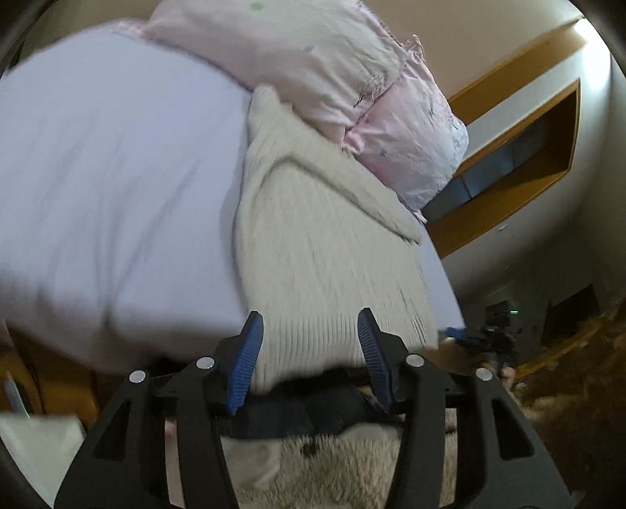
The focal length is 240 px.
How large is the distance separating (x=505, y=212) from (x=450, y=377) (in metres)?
2.06

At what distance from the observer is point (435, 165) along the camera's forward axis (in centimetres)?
58.6

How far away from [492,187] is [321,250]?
210.6 cm

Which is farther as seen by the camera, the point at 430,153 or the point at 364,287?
the point at 430,153

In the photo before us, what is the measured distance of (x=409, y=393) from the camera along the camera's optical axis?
6.4 centimetres

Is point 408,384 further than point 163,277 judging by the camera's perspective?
No

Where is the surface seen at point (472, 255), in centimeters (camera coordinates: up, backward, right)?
(-0.2, -192.0, 152.4)

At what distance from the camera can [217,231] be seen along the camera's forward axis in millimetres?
160

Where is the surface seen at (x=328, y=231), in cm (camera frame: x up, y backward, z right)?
(2.7, -26.7, 1.8)

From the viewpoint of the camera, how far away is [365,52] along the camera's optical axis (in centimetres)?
34.4

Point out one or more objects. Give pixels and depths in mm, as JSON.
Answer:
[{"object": "pale lilac sheet", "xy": [110, 188], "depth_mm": 106}, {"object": "cream ribbed knit garment", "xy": [321, 255], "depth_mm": 235}, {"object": "pink flowered pillow", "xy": [313, 67], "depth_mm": 330}]

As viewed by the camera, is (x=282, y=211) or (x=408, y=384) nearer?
(x=408, y=384)

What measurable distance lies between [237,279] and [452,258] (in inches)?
85.68

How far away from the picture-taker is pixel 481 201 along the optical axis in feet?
5.40

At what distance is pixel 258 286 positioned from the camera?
0.16 m

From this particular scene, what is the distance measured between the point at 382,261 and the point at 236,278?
23.8cm

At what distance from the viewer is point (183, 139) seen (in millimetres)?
174

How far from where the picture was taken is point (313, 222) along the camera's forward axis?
254 mm
